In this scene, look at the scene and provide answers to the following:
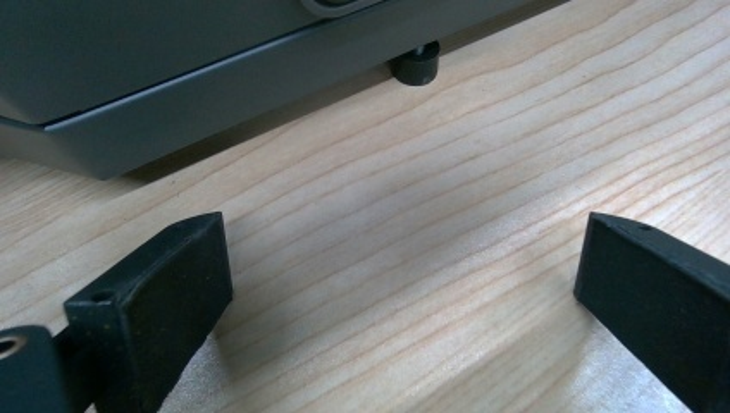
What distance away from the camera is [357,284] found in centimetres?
10.9

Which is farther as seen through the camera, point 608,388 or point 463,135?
point 463,135

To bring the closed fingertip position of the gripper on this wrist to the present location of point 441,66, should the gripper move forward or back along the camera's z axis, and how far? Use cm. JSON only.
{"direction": "forward", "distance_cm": 3.8}

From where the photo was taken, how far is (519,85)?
0.148 metres

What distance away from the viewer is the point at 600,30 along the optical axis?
0.159 metres

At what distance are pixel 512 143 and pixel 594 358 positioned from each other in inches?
2.91

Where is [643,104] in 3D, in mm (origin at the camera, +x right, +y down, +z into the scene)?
(109, -40, 144)

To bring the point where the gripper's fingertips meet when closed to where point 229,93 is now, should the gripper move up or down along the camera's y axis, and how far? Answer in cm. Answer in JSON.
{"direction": "up", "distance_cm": 3.9}

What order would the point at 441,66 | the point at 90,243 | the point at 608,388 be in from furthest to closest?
the point at 441,66 → the point at 90,243 → the point at 608,388

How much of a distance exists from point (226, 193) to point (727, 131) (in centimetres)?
17.9

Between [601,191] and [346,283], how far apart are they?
9.1 centimetres

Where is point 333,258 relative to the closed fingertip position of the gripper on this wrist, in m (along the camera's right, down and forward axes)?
(-0.020, 0.009, 0.001)

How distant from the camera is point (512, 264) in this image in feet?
0.362

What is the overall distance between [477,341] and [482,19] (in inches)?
4.55

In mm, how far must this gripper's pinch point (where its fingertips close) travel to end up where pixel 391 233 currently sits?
4

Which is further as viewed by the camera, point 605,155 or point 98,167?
point 605,155

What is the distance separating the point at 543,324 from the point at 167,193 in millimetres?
124

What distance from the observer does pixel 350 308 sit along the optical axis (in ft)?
0.346

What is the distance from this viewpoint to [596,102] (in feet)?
0.472

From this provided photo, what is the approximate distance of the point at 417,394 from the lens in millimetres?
95

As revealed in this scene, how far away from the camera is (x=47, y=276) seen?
0.109 metres

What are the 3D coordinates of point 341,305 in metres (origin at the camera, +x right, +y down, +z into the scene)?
(-0.006, 0.028, 0.106)

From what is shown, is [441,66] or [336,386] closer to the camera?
[336,386]

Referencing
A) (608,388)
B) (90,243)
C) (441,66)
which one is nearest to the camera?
(608,388)

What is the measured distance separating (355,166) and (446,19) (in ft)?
0.198

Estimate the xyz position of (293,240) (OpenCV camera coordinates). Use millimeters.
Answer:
(-22, 11, 117)

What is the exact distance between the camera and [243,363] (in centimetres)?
9.0
